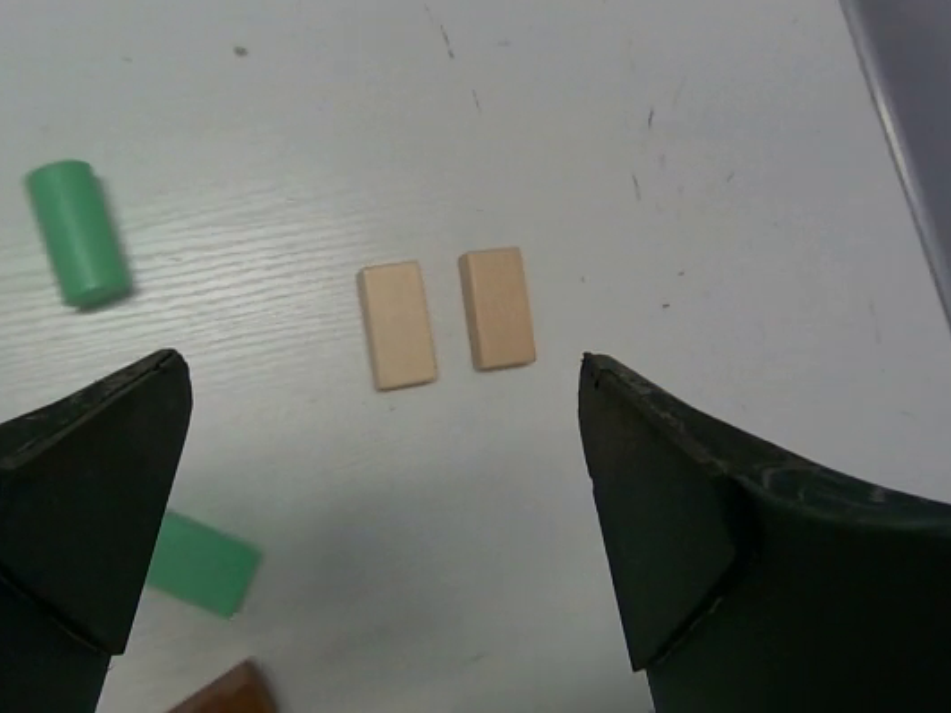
(1) Reading the picture upward from its lower edge, which comes last, the mint green block at x=201, y=565 or the brown block at x=242, y=685?
A) the brown block
B) the mint green block
Solution: B
(2) Suppose a toss meant for the pale tan block at x=393, y=300 hit the brown block at x=242, y=685 instead. Did it go wide to the left or right of the target, as seen by the camera?
A) left
B) right
Solution: A
(3) If the brown block at x=242, y=685 and the pale tan block at x=393, y=300 are sorted by x with reverse=False, which ends up last, the pale tan block at x=393, y=300 or the brown block at x=242, y=685?
A) the pale tan block
B) the brown block
Solution: A
